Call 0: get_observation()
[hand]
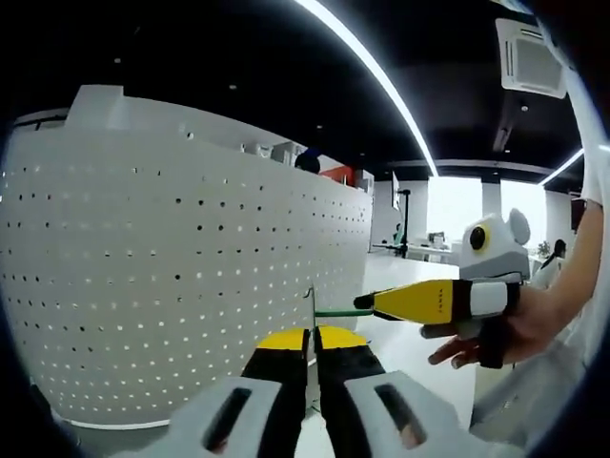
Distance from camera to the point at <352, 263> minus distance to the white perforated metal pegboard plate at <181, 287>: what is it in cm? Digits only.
26.0
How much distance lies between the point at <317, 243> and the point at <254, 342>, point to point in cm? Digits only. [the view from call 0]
18.8
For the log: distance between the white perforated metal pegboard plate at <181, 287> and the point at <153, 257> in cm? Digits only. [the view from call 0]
4.5
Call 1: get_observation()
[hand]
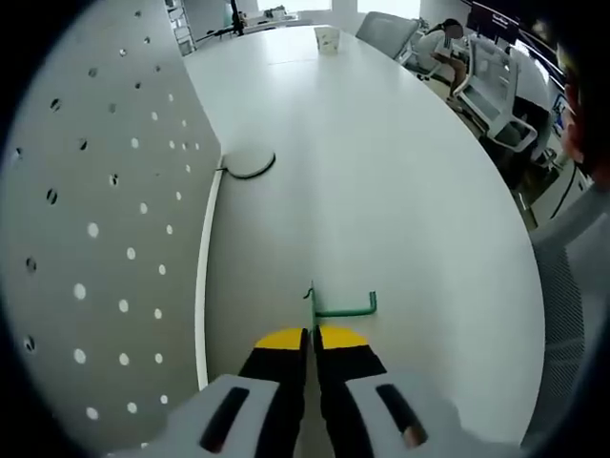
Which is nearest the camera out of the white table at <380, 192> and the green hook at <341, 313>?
green hook
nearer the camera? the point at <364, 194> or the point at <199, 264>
point at <199, 264>
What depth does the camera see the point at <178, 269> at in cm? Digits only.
11.0
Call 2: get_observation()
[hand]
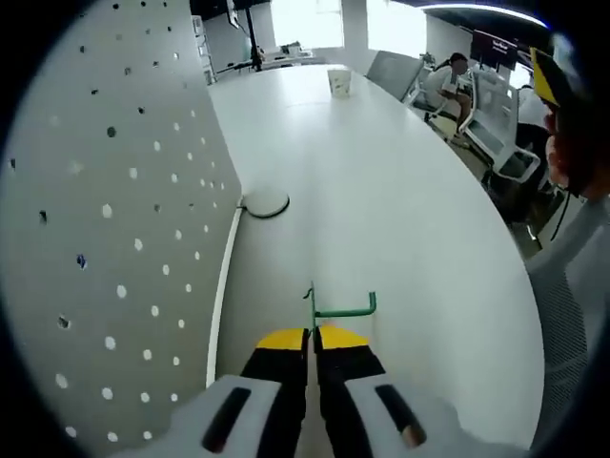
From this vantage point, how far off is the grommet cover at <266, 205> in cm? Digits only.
22.3
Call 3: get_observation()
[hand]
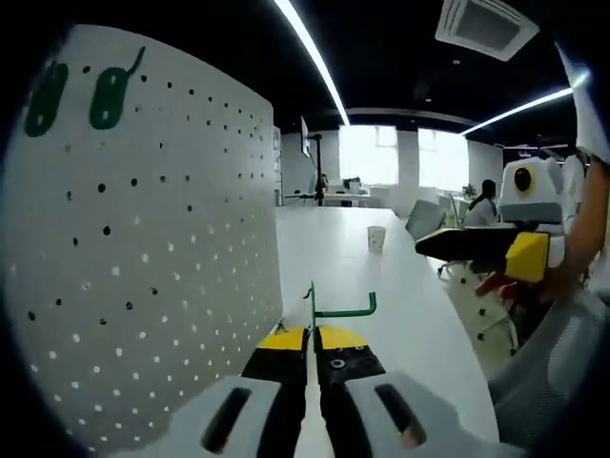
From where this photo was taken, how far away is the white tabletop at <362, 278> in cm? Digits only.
50.9
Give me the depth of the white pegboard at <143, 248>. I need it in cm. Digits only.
10.4
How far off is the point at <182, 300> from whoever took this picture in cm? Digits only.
13.9
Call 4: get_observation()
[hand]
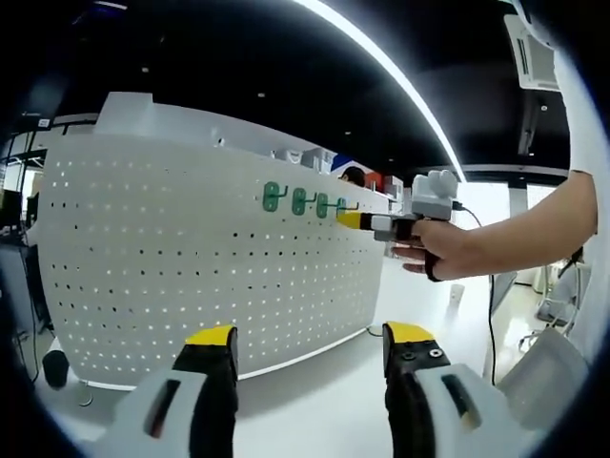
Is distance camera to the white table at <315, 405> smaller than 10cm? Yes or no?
no
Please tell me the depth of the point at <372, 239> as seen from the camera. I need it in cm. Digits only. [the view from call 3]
69.5
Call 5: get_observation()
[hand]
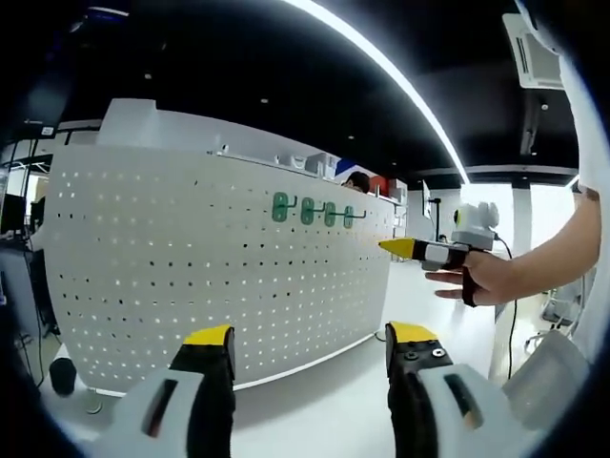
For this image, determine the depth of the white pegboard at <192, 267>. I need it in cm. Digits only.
22.3
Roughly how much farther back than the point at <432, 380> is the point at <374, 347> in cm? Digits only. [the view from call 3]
8.8
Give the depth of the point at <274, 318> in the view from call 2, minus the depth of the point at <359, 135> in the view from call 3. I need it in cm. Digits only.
-473.7
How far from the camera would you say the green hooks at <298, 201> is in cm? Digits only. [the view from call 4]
32.4
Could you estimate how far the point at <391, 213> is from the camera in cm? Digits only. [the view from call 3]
150.0
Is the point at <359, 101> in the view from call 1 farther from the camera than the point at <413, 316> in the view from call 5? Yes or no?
no
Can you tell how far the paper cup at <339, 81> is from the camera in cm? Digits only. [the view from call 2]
44.2
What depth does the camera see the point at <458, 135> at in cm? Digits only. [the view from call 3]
423.6
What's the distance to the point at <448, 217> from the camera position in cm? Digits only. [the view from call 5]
438.6
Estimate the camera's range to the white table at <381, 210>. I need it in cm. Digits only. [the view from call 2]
20.9
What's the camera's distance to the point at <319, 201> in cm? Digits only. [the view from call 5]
34.5
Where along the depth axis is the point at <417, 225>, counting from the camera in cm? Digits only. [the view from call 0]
482.2
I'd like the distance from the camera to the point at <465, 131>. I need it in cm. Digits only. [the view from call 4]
240.0
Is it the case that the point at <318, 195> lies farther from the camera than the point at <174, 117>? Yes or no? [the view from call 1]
yes
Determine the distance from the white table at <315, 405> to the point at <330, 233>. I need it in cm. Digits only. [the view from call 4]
31.1
